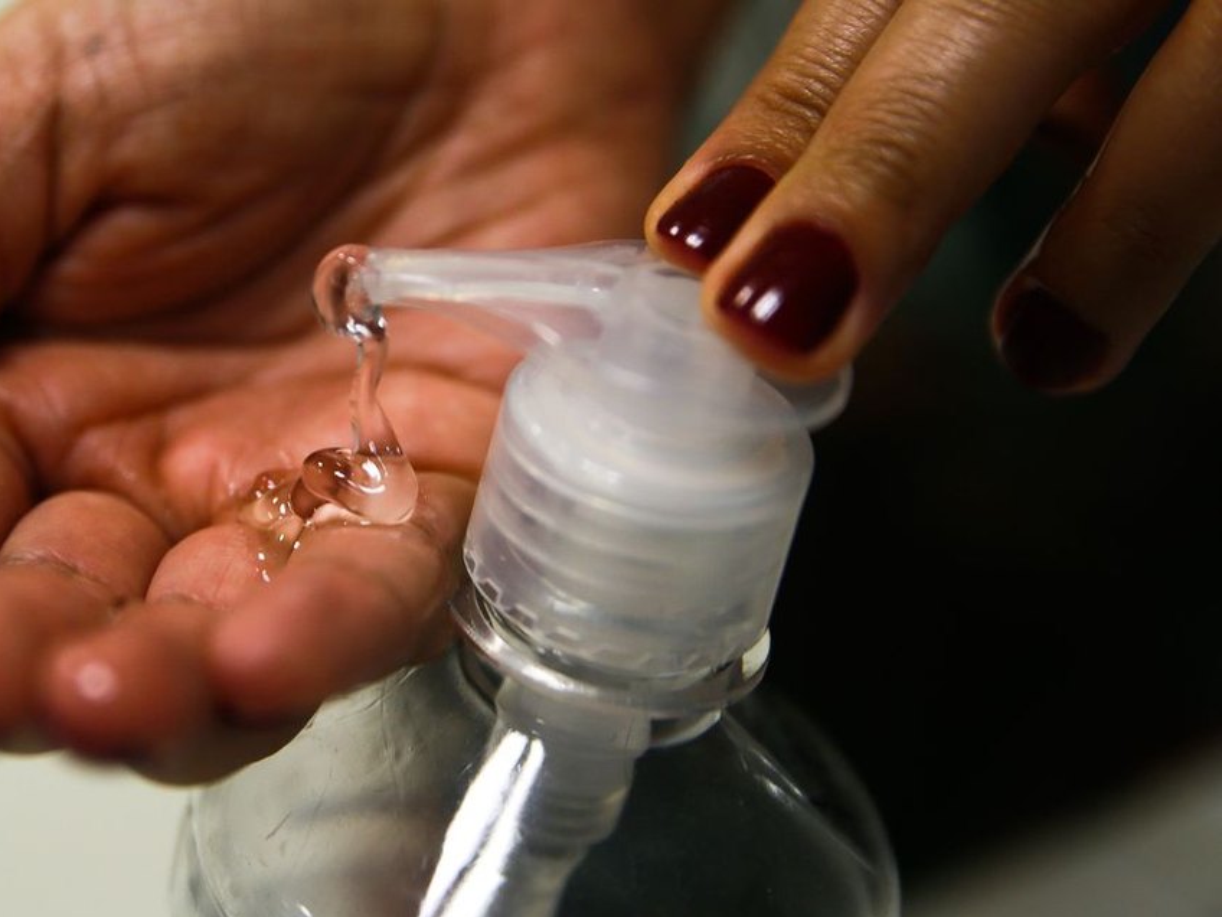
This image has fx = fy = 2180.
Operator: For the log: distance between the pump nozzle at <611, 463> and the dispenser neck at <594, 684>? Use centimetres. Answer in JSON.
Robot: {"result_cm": 2.6}
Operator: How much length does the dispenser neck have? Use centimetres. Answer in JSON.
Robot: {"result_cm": 2.8}
